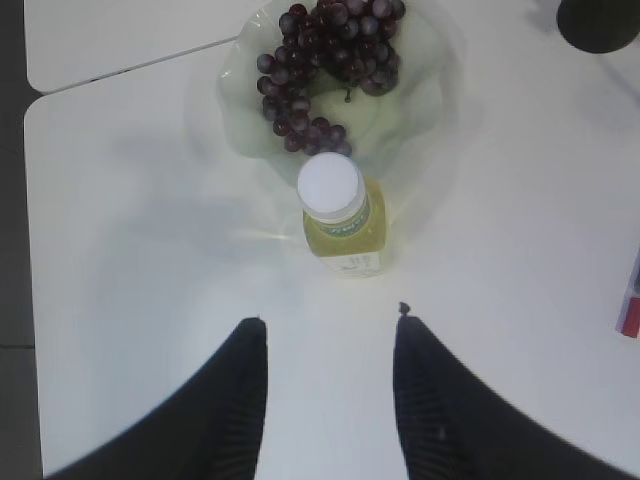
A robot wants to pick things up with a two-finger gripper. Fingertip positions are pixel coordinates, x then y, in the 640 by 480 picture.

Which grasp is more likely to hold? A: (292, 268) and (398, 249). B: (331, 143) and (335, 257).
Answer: B

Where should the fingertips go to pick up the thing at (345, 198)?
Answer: [[292, 221], [378, 175]]

